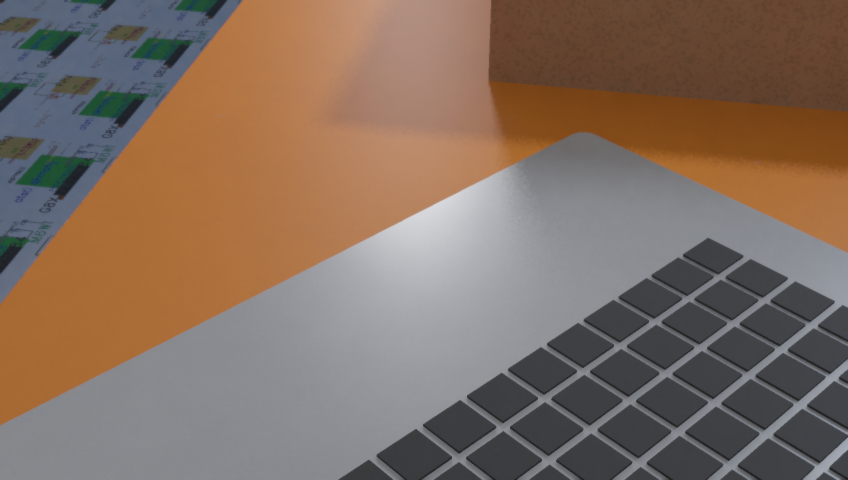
What's the camera's distance to the spot at pixel [567, 210] in mm? Roughly is fine. Return JSON. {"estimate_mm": 446}
From the viewpoint of this shot, is the spot at pixel [786, 272] under 200 mm away? Return JSON. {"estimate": false}
what depth is the spot at pixel [363, 362] at
Answer in mm. Roughly is fine. Return JSON. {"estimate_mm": 370}
Who's closer to the camera, the spot at pixel [376, 349] or the spot at pixel [372, 31]? Return JSON. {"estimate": "spot at pixel [376, 349]"}
Need depth of the spot at pixel [439, 107] from the camera. Answer in mm. Roughly is fine. Return JSON. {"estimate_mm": 543}
What's the depth to the spot at pixel [100, 107] in mm? Roughly is fine. Return JSON. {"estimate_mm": 2309}
How far is the spot at pixel [786, 272] located from the spot at pixel [363, 362] in mm? Roughly is fine. Return JSON. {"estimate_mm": 162}
